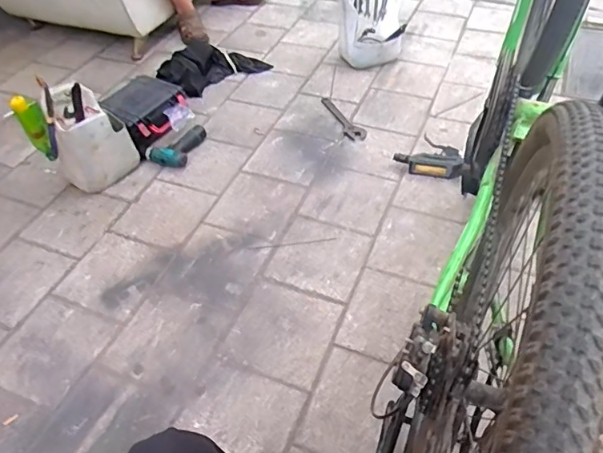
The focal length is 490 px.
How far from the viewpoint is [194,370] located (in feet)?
3.56

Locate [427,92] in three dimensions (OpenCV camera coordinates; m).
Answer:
(0.464, -0.494, 1.819)

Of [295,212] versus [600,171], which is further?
[295,212]

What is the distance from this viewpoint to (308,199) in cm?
146.2

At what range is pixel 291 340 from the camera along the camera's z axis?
1.15 metres

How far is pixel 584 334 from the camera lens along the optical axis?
0.27 metres

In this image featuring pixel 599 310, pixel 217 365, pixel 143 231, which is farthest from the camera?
pixel 143 231

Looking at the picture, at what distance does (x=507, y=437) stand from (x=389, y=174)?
131.4 centimetres

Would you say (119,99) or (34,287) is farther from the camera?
(119,99)

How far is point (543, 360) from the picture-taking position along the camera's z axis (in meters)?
0.27

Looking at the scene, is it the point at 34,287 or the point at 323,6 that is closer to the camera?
the point at 34,287

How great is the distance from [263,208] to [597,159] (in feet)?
3.79

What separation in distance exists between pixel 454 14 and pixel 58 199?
6.137 ft

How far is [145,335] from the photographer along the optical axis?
1.16 metres

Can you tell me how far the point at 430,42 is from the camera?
2112 millimetres

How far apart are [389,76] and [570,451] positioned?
1.82 metres

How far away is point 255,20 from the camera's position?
231.3 centimetres

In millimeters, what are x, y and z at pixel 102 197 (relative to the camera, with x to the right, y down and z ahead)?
(-634, -92, 1538)

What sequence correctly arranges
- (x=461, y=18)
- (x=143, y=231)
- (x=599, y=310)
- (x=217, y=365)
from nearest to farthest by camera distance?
(x=599, y=310)
(x=217, y=365)
(x=143, y=231)
(x=461, y=18)

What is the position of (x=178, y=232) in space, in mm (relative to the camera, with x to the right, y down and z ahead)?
(-359, 19, 1406)

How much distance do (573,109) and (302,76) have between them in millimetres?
1688

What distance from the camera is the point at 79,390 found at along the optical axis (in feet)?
3.42

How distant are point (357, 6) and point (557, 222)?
172.7cm
